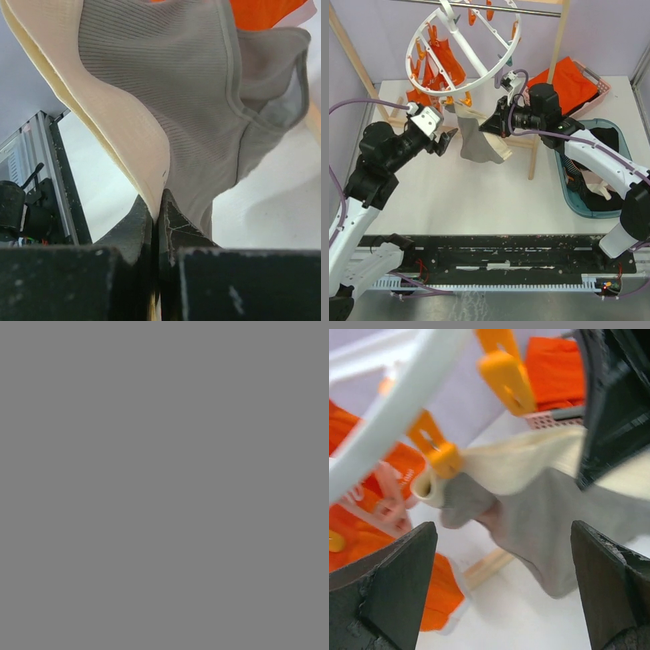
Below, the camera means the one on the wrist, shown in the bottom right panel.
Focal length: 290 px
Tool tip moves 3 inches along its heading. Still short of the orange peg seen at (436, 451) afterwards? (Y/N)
N
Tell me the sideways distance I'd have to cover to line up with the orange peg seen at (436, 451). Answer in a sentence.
In the left-right direction, the orange peg seen at (436, 451) is displaced from the claw by 0.037 meters to the left.
